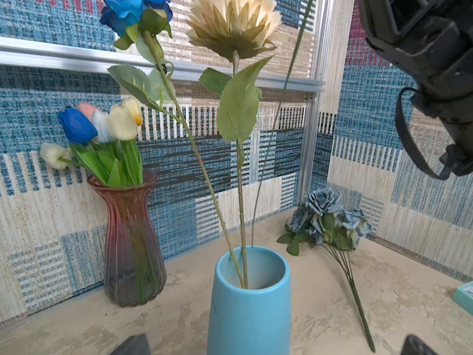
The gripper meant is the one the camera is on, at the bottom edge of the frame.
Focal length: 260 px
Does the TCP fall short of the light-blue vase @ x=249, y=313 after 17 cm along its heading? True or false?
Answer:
False
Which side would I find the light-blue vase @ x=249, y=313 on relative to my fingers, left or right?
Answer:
left
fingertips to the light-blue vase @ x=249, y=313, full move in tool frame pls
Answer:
Left: 1.7 cm / down: 9.0 cm / forward: 9.5 cm
